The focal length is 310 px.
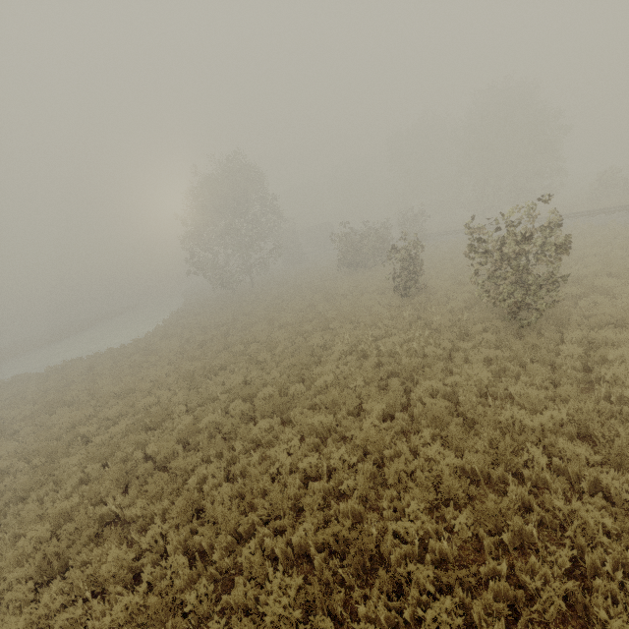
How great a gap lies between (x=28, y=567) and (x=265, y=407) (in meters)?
5.71

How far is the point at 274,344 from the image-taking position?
15234mm

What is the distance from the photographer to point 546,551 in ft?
14.5

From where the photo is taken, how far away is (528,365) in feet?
26.4

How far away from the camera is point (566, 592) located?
3588mm

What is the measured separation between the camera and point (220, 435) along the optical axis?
877cm

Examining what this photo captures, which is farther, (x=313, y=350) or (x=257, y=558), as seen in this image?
(x=313, y=350)

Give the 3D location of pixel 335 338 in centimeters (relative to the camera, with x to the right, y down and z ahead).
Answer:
(94, 107, 1392)

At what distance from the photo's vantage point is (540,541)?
13.9 feet

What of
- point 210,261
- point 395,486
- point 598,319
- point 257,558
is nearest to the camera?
point 257,558

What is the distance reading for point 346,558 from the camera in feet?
15.0

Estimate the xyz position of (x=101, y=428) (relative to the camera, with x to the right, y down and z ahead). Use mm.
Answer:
(-7981, 4295, 11797)

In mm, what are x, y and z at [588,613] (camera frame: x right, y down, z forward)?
(3163, 3459, 3635)

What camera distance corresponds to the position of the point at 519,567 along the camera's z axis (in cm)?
430

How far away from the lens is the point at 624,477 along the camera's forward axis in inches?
185

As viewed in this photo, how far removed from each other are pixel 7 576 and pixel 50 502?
2656 mm

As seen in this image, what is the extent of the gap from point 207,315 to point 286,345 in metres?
15.7

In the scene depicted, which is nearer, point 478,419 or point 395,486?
point 395,486

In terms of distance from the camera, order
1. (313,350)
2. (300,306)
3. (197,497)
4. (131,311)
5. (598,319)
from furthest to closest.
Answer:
(131,311), (300,306), (313,350), (598,319), (197,497)

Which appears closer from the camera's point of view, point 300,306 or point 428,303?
point 428,303
